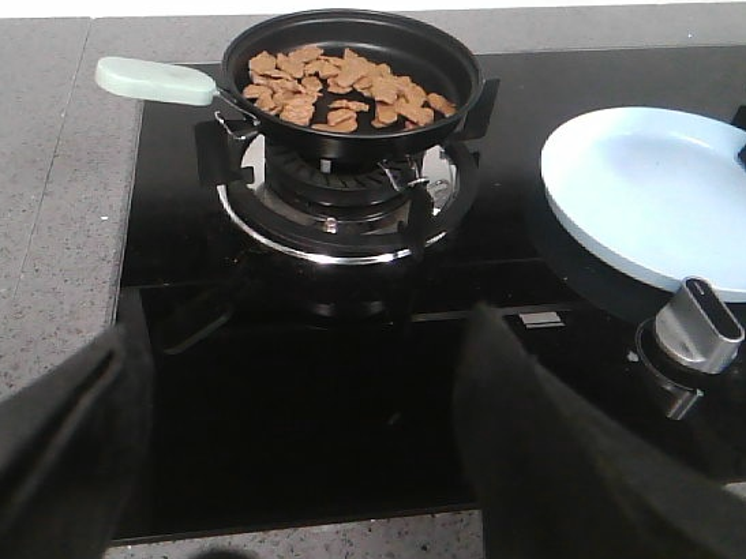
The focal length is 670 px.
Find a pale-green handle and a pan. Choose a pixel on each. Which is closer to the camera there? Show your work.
Pale-green handle: at (127, 78), depth ≈ 34.2 cm
Pan: at (418, 51), depth ≈ 46.4 cm
Comparison: 34.2 < 46.4
Closer to the camera: pale-green handle
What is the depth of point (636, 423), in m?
0.338
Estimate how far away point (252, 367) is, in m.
0.357
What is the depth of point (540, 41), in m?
0.643
